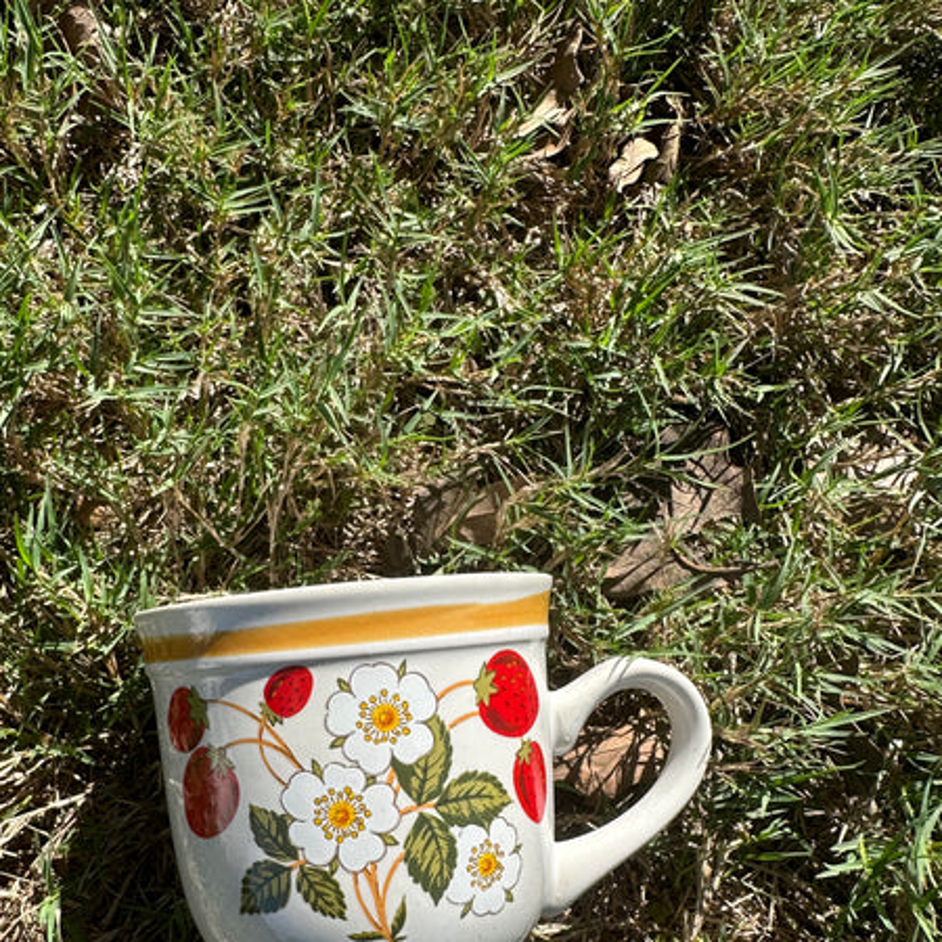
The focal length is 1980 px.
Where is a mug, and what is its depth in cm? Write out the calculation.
Location: (384, 788)
Edges: (170, 817), (706, 750)
Span in the image = √((706 - 170)² + (817 - 750)²) = 540 px
Real span ≈ 10.8 cm
Distance from the camera = focal length × real span / span in the image = 1980 × 10.8 / 540 = 39.6 cm
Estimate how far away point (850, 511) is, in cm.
48.0
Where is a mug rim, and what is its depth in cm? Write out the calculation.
Location: (344, 616)
Edges: (139, 633), (549, 595)
Span in the image = √((549 - 139)² + (633 - 595)²) = 412 px
Real span ≈ 8.1 cm
Distance from the camera = focal length × real span / span in the image = 1980 × 8.1 / 412 = 38.9 cm
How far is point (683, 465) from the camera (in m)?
0.48
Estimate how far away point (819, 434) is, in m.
0.48
